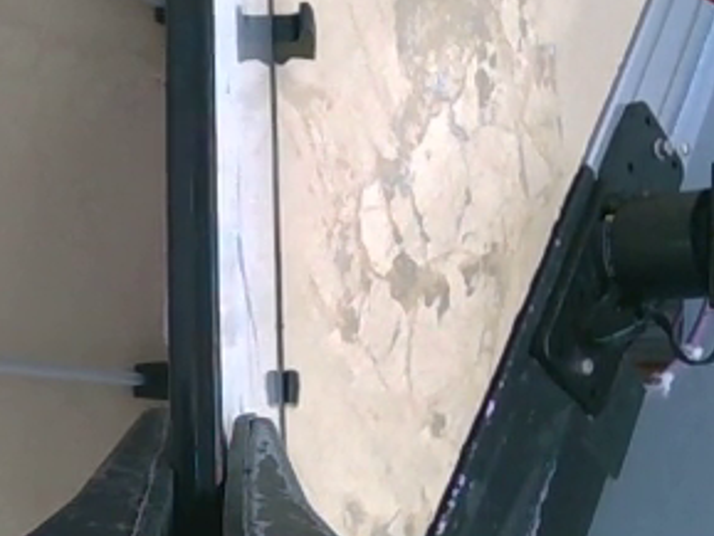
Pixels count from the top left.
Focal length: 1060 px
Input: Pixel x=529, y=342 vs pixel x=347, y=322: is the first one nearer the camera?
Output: nope
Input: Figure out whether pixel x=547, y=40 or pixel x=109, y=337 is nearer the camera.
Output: pixel x=109, y=337
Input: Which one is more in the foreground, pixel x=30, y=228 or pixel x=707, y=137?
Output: pixel x=30, y=228
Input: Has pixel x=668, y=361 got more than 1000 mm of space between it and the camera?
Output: nope
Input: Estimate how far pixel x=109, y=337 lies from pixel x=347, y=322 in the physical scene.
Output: 131 mm
